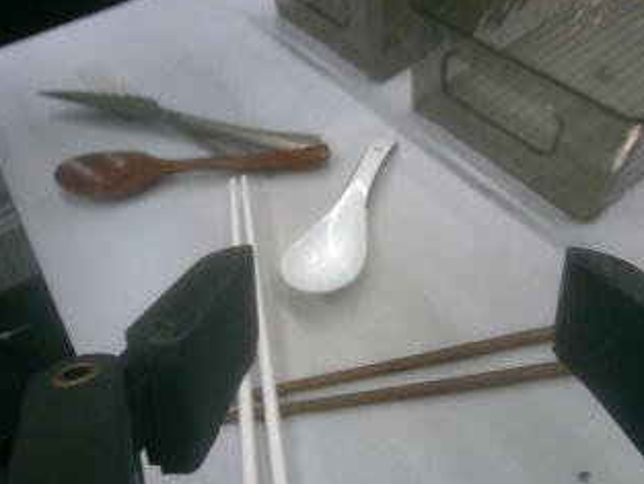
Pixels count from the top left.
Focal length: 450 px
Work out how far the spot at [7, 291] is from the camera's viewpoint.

Its depth is about 433 mm.

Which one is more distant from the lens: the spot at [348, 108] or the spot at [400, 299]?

The spot at [348, 108].

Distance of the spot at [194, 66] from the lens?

391 mm, roughly.

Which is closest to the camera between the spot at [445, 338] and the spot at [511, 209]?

The spot at [445, 338].

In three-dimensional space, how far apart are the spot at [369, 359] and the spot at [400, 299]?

Close to 36 mm.

